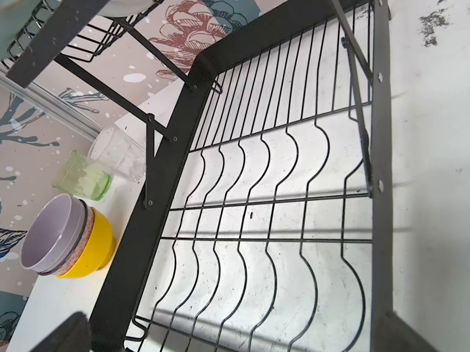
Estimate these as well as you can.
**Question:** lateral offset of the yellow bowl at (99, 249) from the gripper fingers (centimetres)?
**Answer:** Left: 20.9 centimetres

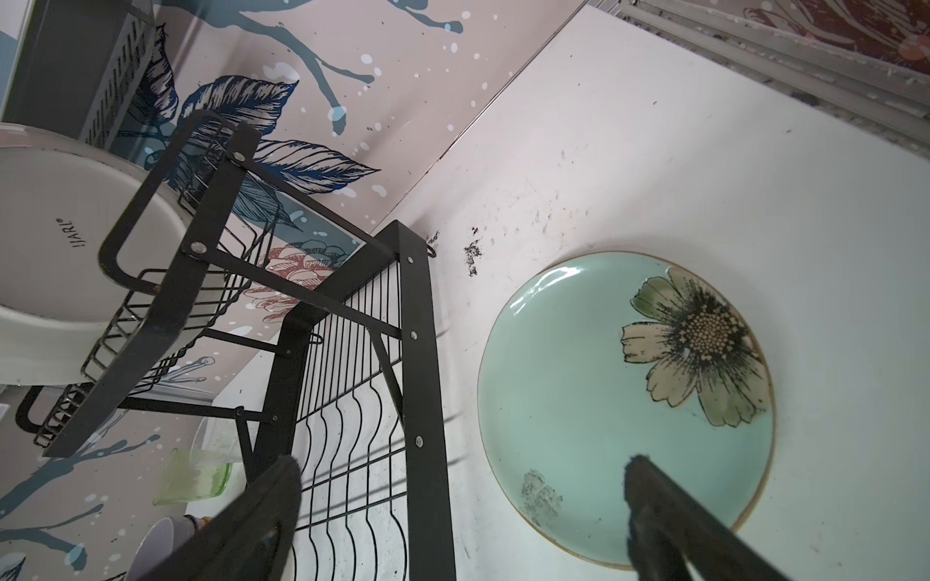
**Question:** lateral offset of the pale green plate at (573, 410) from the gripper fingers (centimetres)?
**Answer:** Right: 8.5 centimetres

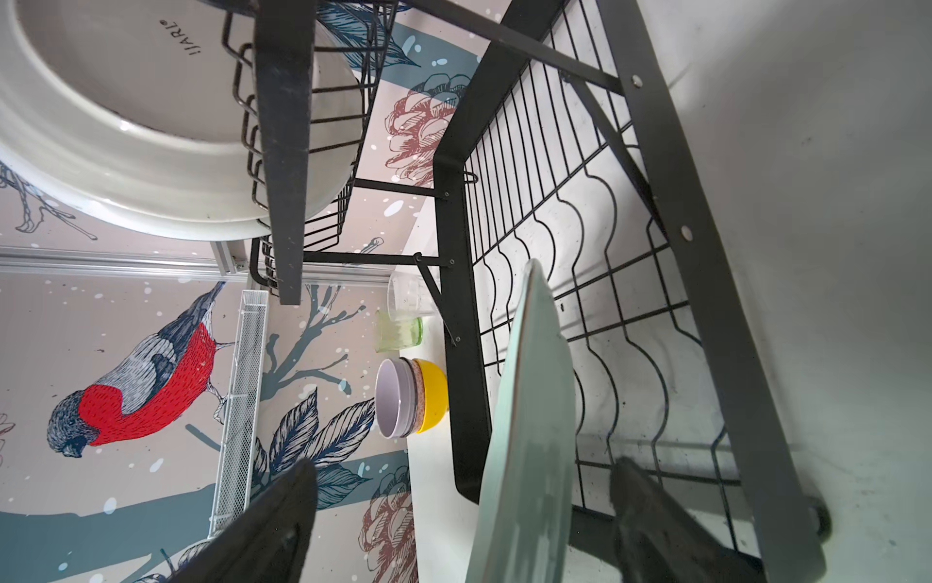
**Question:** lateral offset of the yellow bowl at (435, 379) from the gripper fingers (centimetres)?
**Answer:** Left: 4.2 centimetres

